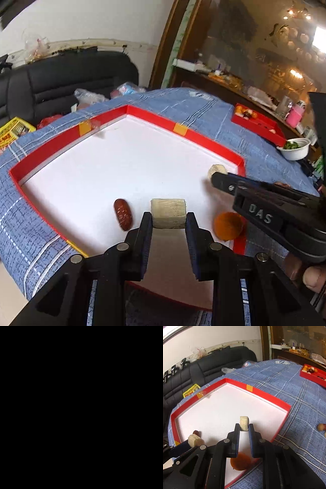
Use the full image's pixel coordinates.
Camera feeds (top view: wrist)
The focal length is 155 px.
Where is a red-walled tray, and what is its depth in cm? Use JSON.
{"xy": [215, 145], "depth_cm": 28.0}
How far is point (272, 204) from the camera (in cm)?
7.0
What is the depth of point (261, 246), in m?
0.172
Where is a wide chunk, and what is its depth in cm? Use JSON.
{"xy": [169, 213], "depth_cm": 11.4}
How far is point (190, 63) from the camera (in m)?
0.877
